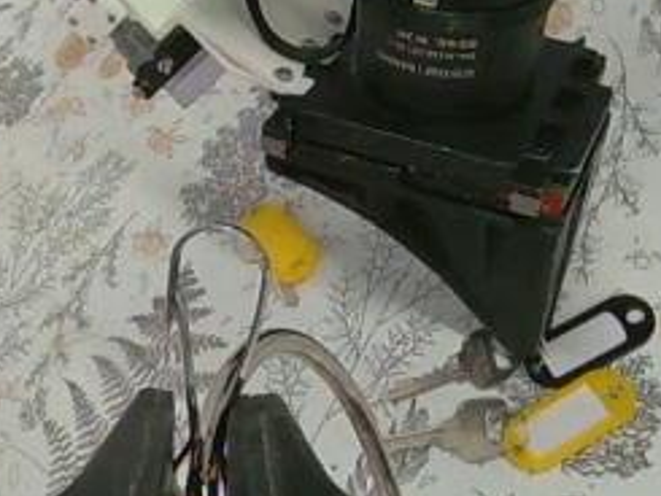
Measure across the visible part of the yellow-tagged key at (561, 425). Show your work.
True size ~ 5.0 cm
Opposite edges: (509, 457), (633, 382)
Size in pixels = sqrt((633 - 509)**2 + (457 - 382)**2) = 145 px
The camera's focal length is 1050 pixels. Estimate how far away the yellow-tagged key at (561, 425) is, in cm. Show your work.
Depth = focal length * true size / size in pixels = 1050 * 5.0 / 145 = 36.2 cm
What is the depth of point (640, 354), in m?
0.37
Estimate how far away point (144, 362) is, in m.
0.49
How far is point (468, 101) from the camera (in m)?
0.30
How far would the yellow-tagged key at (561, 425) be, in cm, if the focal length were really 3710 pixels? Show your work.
Depth = focal length * true size / size in pixels = 3710 * 5.0 / 145 = 127.9 cm
